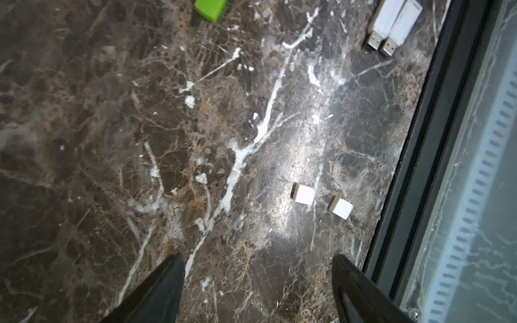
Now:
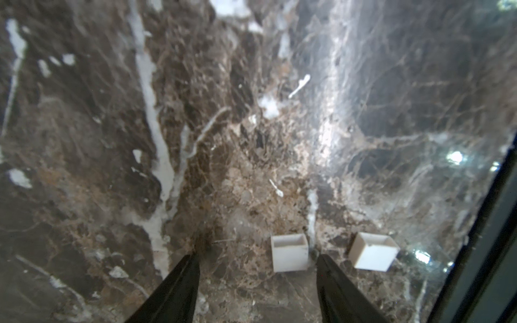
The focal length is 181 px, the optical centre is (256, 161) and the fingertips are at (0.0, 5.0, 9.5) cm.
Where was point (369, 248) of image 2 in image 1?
[341, 200]
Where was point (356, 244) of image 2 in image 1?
[334, 201]
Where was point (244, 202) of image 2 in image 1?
[290, 158]
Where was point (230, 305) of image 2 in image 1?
[256, 228]
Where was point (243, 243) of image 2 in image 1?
[281, 182]
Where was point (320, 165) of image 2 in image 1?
[327, 153]
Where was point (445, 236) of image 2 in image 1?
[371, 212]
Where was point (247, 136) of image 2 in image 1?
[304, 127]
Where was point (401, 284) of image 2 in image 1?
[350, 241]
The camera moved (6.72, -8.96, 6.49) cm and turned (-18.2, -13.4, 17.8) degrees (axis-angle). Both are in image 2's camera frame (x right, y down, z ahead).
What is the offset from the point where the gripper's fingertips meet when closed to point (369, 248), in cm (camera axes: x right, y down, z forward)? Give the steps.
In image 1: (341, 200)
Lens distortion: small
Corrected for the turn = (341, 200) rotated by (18.2, 13.4, -17.8) degrees = (401, 104)
Shift in y = 104 - 248 = -144 px
Pixels from centre = 104 - 161 = -57 px
Depth = (focal length * move down - pixels from centre * move ahead) / shift = (181 * (-8.96) - (-57) * 6.49) / (-144) = (-1621.76 - (-369.93)) / (-144) = -1251.83 / (-144) = 8.7 cm
Right of the camera ~ 5.4 cm
Down from the camera ~ 3.9 cm
Offset = (right, down, depth) - fingertips = (5.4, 3.9, 8.7) - (0.0, 5.0, 9.5) = (5.4, -1.1, -0.8) cm
Would closing now pinch that exact spot? no
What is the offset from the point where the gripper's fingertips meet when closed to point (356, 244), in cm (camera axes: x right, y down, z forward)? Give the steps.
In image 1: (334, 201)
Lens distortion: small
Corrected for the turn = (334, 201) rotated by (18.2, 13.4, -17.8) degrees = (392, 108)
Shift in y = 108 - 244 = -136 px
Pixels from centre = 108 - 161 = -53 px
Depth = (focal length * move down - pixels from centre * move ahead) / shift = (181 * (-8.96) - (-53) * 6.49) / (-136) = (-1621.76 - (-343.97)) / (-136) = -1277.79 / (-136) = 9.4 cm
Right of the camera ~ 5.2 cm
Down from the camera ~ 4.0 cm
Offset = (right, down, depth) - fingertips = (5.2, 4.0, 9.4) - (0.0, 5.0, 9.5) = (5.2, -1.0, -0.1) cm
Would closing now pinch that exact spot? no
